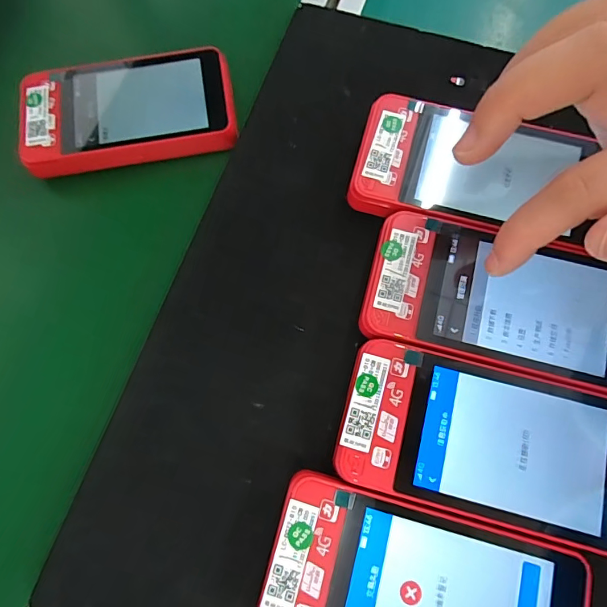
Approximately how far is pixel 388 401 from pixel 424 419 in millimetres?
16

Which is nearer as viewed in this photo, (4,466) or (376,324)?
(376,324)

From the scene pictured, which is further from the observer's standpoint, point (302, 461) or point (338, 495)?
point (302, 461)

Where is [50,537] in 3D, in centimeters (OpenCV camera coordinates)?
(-66.2, 61.4, 114.3)

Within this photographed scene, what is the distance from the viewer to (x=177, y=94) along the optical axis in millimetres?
249

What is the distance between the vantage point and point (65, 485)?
126.2 cm

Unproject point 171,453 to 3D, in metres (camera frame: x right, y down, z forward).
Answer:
(-0.060, 0.068, 0.197)

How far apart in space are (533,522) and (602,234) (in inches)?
4.38

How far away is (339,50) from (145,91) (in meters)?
0.115

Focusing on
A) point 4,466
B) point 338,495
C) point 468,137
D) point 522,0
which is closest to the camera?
point 468,137

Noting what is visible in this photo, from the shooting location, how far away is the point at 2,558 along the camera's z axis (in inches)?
42.89

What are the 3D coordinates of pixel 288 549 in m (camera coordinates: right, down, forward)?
(-0.006, 0.094, 0.167)

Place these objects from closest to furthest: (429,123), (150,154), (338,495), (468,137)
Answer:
(468,137) → (338,495) → (429,123) → (150,154)

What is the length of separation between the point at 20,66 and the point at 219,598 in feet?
3.910

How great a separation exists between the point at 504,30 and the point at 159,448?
0.310 metres

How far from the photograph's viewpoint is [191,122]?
0.242 meters

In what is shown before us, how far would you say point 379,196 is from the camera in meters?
0.206

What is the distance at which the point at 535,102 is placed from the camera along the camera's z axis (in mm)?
140

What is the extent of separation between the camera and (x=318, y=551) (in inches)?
6.58

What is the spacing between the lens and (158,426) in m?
0.200

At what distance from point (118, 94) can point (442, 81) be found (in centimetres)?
18.5

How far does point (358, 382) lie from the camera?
0.601 ft

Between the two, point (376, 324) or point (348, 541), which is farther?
point (376, 324)
